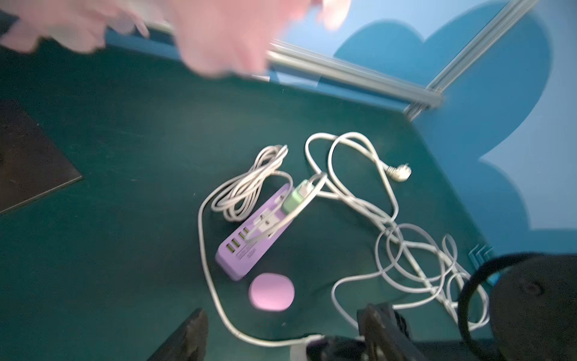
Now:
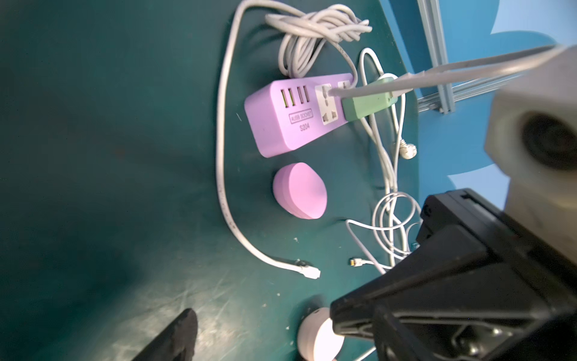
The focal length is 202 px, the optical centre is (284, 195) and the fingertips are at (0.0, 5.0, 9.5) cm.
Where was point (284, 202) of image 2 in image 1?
[257, 307]
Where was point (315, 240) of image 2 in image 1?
[307, 315]
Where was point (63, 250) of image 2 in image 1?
out of view
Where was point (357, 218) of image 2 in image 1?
[354, 270]
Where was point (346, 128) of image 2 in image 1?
[316, 204]
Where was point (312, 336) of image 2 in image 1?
out of view
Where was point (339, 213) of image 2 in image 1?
[328, 279]
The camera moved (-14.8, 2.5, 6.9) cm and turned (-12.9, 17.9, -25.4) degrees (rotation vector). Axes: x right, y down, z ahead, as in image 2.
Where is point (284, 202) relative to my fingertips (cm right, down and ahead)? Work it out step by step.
In image 1: (257, 307)
Lens distortion: small
With the camera's turn undone = (257, 307) rotated by (12.9, -17.9, 25.4) degrees = (156, 228)
Parallax in x = 156 - 284 = -128 px
Pixels from centre = 156 - 284 = -128 px
Depth = (focal length * move right - pixels from centre * move ahead) / parallax = (202 * (-14.8) - (-128) * 6.9) / (-128) = (-2989.6 - (-883.2)) / (-128) = -2106.4 / (-128) = 16.5 cm
Right of the camera = (x - centre x) * depth / focal length = (284 - 284) * 16.5 / 202 = 0.0 cm
Down from the camera = (y - centre y) * depth / focal length = (202 - 195) * 16.5 / 202 = 0.6 cm
From the fingertips = (right, down, depth) - fingertips = (0.0, 0.6, 16.5) - (0.0, 5.0, 9.5) = (0.0, -4.4, 7.0) cm
Between the fingers? no
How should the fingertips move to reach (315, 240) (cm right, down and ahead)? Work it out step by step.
In image 1: (307, 315)
Lens distortion: small
With the camera's turn undone = (307, 315) rotated by (12.9, -17.9, 25.4) degrees = (204, 250)
Parallax in x = 204 - 315 = -111 px
Pixels from centre = 204 - 284 = -80 px
Depth = (focal length * move right - pixels from centre * move ahead) / parallax = (202 * (-14.8) - (-80) * 6.9) / (-111) = (-2989.6 - (-552)) / (-111) = -2437.6 / (-111) = 22.0 cm
Right of the camera ~ 3.4 cm
Down from the camera ~ 4.5 cm
From the fingertips = (right, down, depth) - fingertips = (3.4, 4.5, 22.0) - (0.0, 5.0, 9.5) = (3.4, -0.5, 12.5) cm
Between the fingers? no
